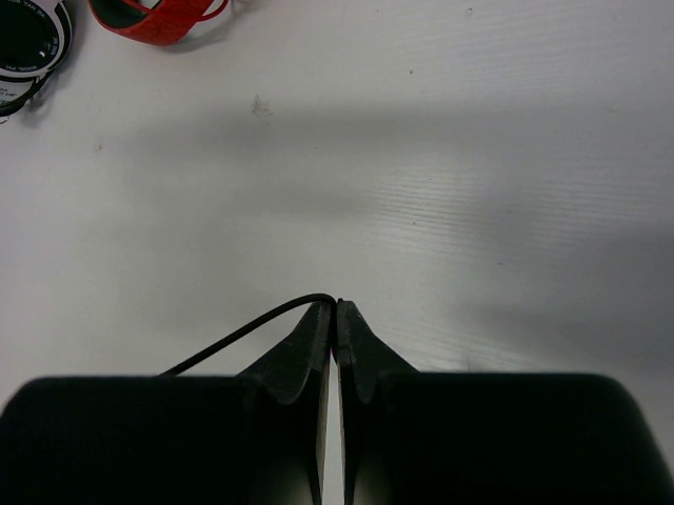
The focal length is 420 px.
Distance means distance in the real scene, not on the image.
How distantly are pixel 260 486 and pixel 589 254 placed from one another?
18.6 cm

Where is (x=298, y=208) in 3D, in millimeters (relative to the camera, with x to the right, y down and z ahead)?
(-22, -27, 264)

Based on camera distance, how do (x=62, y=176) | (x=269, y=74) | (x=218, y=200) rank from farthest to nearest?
(x=62, y=176)
(x=218, y=200)
(x=269, y=74)

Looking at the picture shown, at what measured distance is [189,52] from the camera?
0.317 meters

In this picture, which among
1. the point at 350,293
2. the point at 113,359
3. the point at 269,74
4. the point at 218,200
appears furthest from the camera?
the point at 113,359

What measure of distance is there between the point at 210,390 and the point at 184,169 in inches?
12.40

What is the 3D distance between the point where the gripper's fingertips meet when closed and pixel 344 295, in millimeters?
99

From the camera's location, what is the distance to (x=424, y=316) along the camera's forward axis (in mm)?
222

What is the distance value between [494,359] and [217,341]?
0.192m

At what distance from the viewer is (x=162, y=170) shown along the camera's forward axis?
334mm

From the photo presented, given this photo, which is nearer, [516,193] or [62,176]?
[516,193]

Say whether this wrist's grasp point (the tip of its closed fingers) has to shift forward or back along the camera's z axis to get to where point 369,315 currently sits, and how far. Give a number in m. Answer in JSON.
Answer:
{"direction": "forward", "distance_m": 0.090}

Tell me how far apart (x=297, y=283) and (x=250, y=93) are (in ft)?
0.445

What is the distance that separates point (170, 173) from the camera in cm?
32.9

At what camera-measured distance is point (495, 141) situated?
20.3 centimetres

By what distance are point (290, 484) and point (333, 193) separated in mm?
203

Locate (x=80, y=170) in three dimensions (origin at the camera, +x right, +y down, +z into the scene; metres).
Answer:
(-0.245, -0.077, 0.398)

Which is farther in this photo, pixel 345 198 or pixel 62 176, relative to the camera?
pixel 62 176

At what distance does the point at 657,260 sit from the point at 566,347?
0.171ft

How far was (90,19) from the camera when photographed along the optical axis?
0.387m

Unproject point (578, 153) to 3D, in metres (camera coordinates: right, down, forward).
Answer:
(0.110, -0.044, 0.184)

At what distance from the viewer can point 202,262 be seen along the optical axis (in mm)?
310

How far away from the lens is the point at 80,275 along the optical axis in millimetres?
400

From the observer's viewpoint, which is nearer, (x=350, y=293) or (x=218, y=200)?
(x=350, y=293)

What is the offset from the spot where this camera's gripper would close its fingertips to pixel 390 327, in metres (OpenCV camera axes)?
(0.032, 0.022, 0.083)

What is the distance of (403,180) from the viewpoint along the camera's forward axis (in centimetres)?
22.7

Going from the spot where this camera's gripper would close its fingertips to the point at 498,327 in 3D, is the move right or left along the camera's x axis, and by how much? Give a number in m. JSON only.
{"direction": "right", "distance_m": 0.081}
